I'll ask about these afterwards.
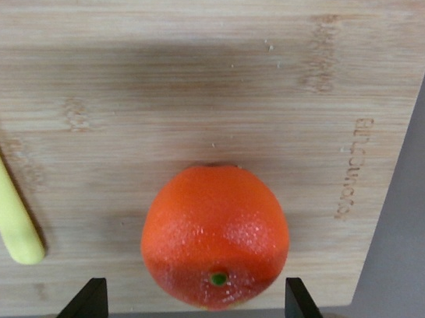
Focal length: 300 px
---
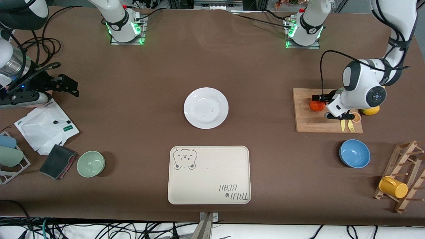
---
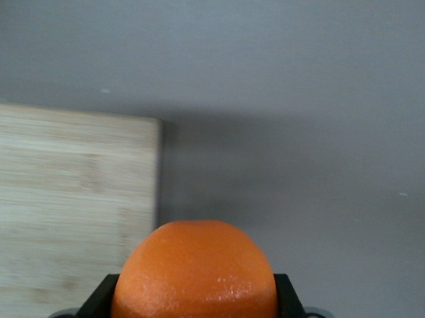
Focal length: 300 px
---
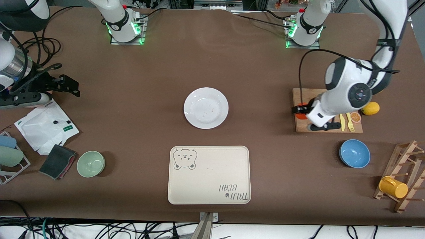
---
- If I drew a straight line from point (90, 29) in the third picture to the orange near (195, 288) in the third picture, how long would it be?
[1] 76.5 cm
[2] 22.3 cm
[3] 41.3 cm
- [2] 22.3 cm
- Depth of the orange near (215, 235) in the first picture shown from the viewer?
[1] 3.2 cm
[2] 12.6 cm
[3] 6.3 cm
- [2] 12.6 cm
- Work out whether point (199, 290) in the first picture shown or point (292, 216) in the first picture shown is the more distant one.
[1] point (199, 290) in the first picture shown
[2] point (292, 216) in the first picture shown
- [2] point (292, 216) in the first picture shown
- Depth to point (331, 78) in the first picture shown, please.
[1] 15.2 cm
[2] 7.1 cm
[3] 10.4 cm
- [1] 15.2 cm
